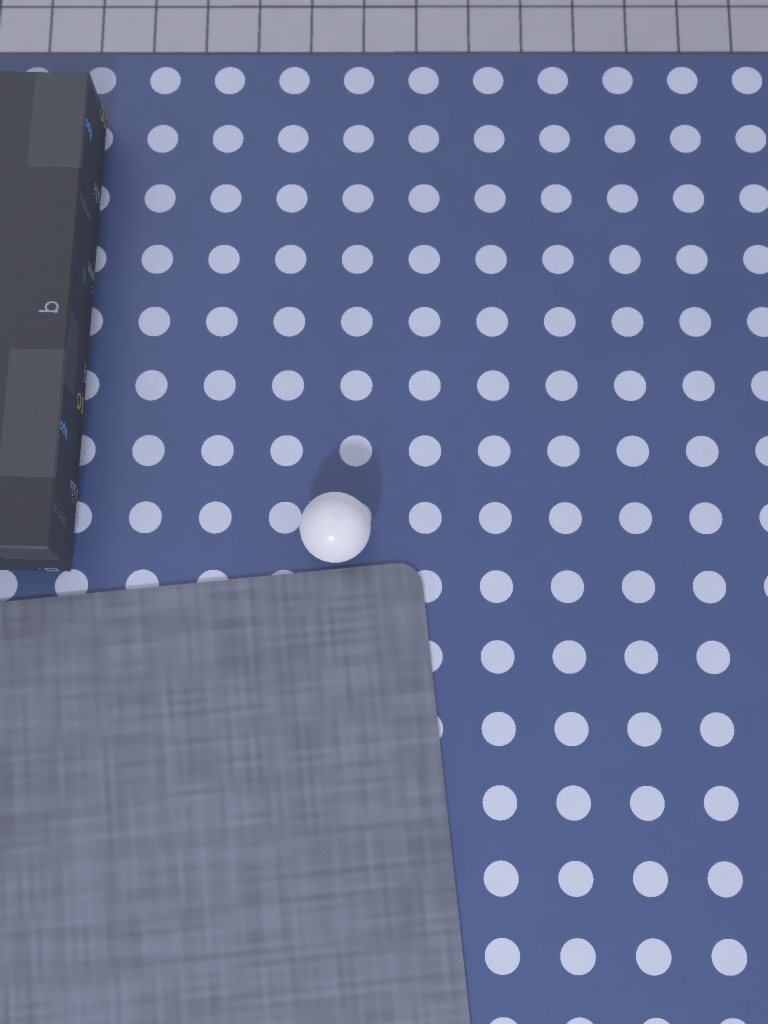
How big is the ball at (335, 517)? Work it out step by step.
True span ~ 2.4 cm
Edge pixels: (335, 492), (335, 561)
Span in pixels = 561 - 492 = 69 px
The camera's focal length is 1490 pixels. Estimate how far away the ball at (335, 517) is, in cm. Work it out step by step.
Depth = focal length * true span / span in pixels = 1490 * 2.4 / 69 = 51.8 cm
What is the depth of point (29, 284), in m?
0.528
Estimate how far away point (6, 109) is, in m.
0.546
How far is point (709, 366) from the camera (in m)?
0.556
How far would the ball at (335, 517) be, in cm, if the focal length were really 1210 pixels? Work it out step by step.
Depth = focal length * true span / span in pixels = 1210 * 2.4 / 69 = 42.1 cm
